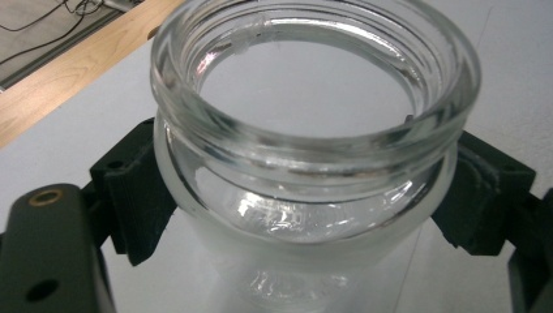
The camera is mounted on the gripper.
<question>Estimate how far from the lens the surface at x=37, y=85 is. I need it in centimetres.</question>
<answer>around 29.3 cm</answer>
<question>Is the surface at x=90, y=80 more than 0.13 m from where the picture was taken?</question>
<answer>yes</answer>
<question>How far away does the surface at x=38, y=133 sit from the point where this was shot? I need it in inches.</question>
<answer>around 9.0 in</answer>
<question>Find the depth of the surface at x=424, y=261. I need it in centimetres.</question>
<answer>around 16.7 cm</answer>
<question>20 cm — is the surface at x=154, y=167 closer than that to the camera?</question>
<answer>yes</answer>
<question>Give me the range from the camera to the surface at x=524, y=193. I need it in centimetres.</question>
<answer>around 6.9 cm</answer>
